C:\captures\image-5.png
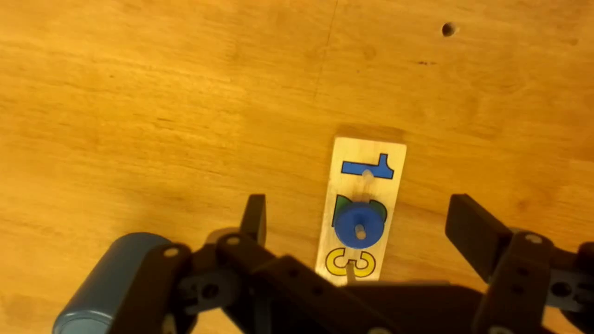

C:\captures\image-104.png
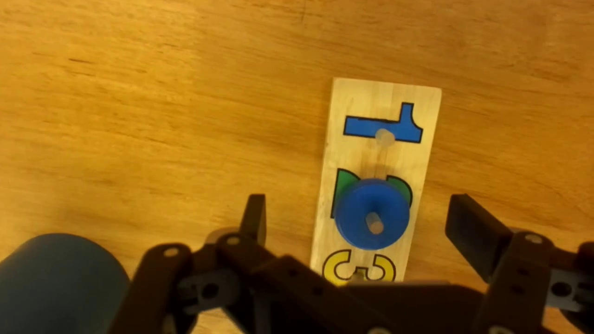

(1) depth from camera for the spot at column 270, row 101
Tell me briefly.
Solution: It's about 0.179 m away.
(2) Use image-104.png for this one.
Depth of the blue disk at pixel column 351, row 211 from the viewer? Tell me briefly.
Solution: Close to 0.176 m.
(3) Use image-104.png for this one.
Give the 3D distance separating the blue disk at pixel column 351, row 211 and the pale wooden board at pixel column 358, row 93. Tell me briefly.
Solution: The distance is about 0.061 m.
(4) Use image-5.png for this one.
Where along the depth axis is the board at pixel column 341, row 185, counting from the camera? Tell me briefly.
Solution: That's 0.265 m.
